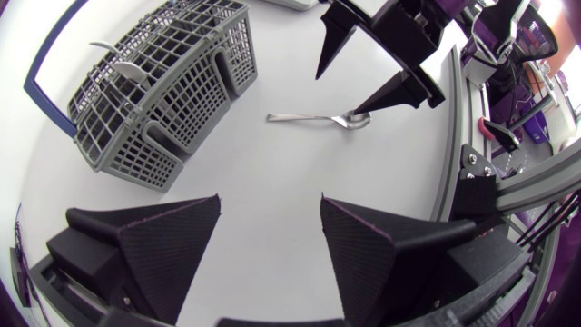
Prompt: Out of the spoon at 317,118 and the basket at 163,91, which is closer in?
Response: The basket is closest.

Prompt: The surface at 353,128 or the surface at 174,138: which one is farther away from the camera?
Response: The surface at 353,128 sits farther back.

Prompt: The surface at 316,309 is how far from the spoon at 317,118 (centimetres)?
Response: Somewhere around 23.2 cm.

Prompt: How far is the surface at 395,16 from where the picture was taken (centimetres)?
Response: I'd estimate 9.7 cm.

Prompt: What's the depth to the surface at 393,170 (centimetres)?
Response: I'd estimate 23.1 cm.

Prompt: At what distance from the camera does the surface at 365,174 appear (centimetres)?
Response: Somewhere near 23.1 cm.

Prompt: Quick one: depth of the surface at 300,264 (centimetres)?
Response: Somewhere near 19.7 cm.

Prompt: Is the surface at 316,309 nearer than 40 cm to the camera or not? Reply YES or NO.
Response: YES

